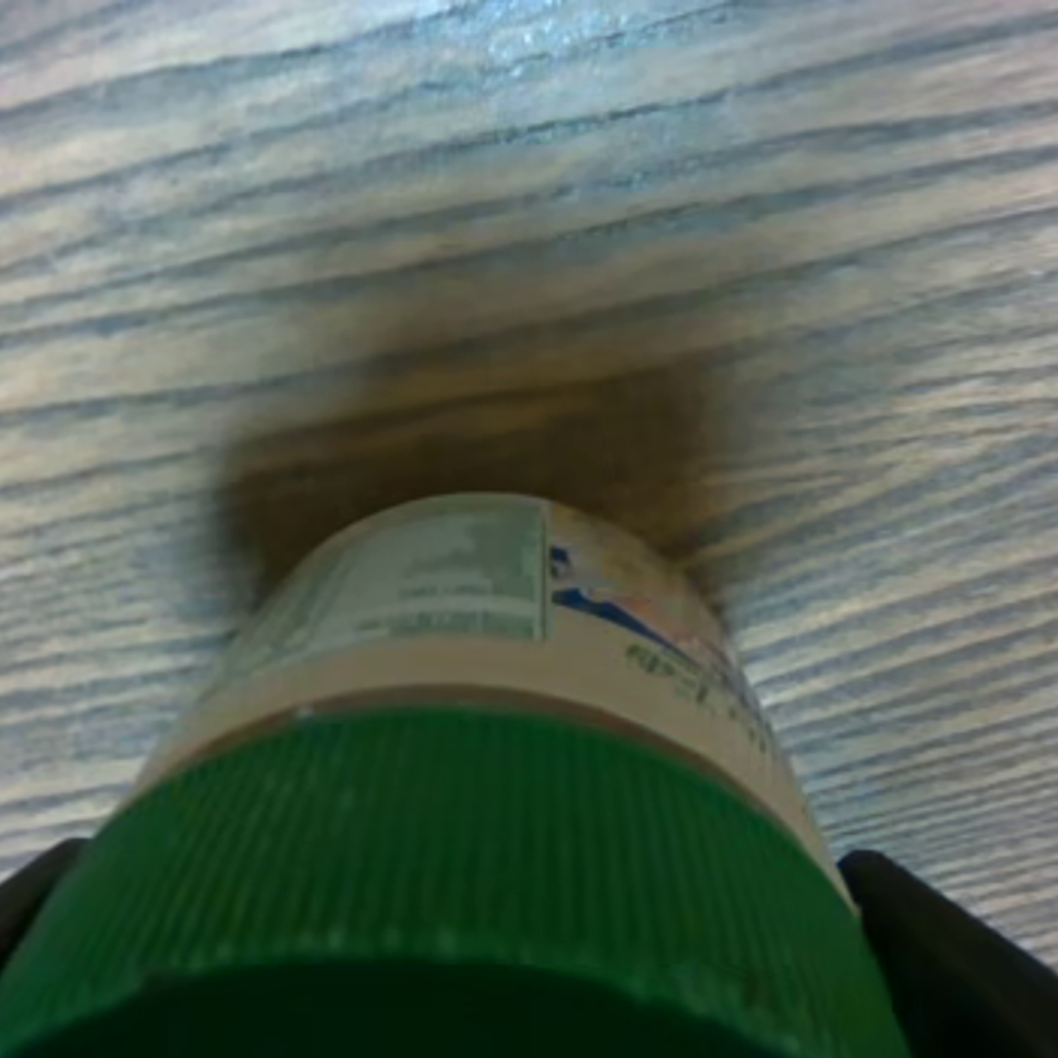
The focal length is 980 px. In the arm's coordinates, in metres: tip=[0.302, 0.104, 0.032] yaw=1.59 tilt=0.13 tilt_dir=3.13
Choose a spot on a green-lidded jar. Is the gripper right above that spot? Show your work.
Green-lidded jar: pixel (456, 869)
Going straight down, the gripper lands at: (496, 709)
Error right in the picture ≈ -0.003 m
Error up in the picture ≈ 0.026 m, ignoring height (the point only appears below the landing spot because of the viewpoint)
Picture right, in the arm's axes = (cos(yaw), sin(yaw)) = (cos(1.59), sin(1.59)) = (-0.019, 1.000)
Picture up, in the arm's axes = (-sin(yaw), cos(yaw)) = (-1.000, -0.019)
Move = error right × picture right + error up × picture up = -0.003 × (-0.019, 1.000) + 0.026 × (-1.000, -0.019) = (-0.026, -0.003) m
Goal = tip + move = (0.302, 0.104) + (-0.026, -0.003) = (0.276, 0.101) m
Length of the move = √((-0.026)² + (-0.003)²) = 0.026 m
Lined up (within 0.02 m)? 0.026 ≥ 0.02, so no
